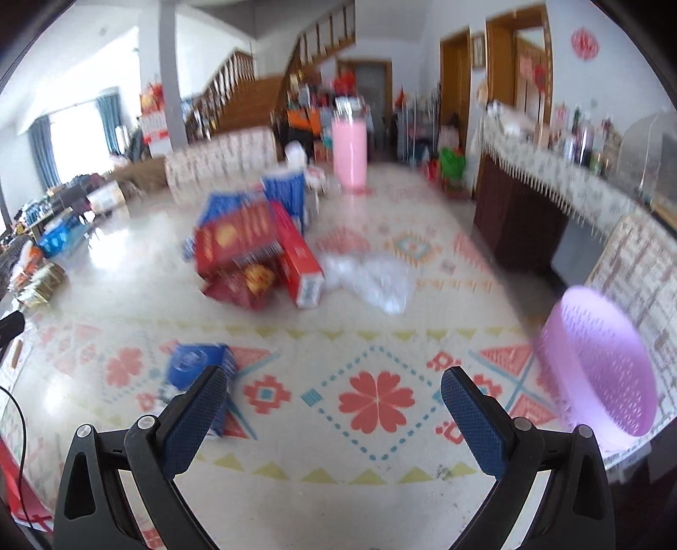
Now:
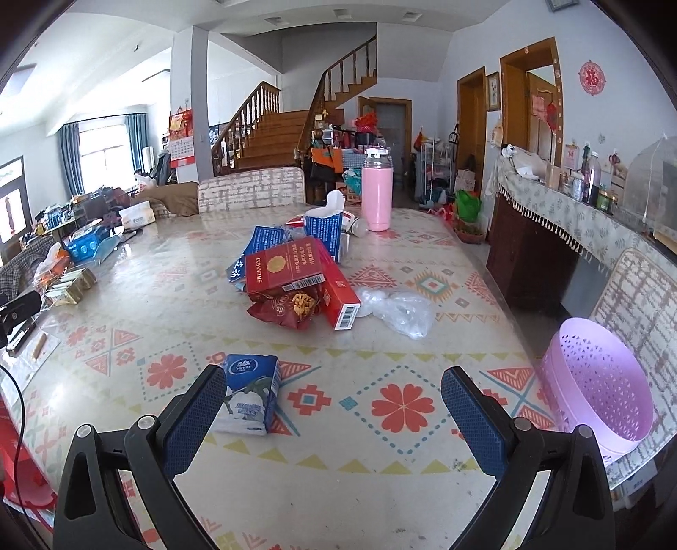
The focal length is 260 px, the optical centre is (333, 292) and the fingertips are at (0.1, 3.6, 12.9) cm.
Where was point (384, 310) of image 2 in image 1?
[355, 280]
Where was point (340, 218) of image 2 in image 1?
[303, 179]
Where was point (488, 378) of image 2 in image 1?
[479, 361]
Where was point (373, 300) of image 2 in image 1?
[341, 269]
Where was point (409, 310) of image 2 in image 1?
[383, 279]
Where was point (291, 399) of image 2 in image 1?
[247, 394]
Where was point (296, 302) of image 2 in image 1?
[250, 278]
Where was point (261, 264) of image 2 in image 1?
[211, 237]
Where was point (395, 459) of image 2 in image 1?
[367, 466]
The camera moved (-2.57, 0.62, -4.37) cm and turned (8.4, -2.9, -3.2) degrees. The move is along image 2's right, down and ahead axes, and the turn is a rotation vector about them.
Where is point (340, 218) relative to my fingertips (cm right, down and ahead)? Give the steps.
Same point in image 1: (303, 179)
Lens distortion: too large to triangulate
Estimated depth ≈ 35.4 cm
Right of the camera = (x - centre x) · depth / focal length = (340 - 333) · 35.4 / 260 = 1.0 cm
Down from the camera = (y - centre y) · depth / focal length = (218 - 292) · 35.4 / 260 = -10.1 cm
Offset = (right, down, depth) - fingertips = (1.0, -10.1, 35.4) - (0.1, 3.6, 12.9) = (0.9, -13.7, 22.5) cm
Between the fingers? no
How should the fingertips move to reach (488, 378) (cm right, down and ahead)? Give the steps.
Same point in image 1: (479, 361)
Lens distortion: too large to triangulate
Estimated depth ≈ 22.1 cm
Right of the camera ≈ 15.7 cm
Down from the camera ≈ 8.8 cm
Offset = (right, down, depth) - fingertips = (15.7, 8.8, 22.1) - (0.1, 3.6, 12.9) = (15.6, 5.2, 9.2) cm
Between the fingers? no
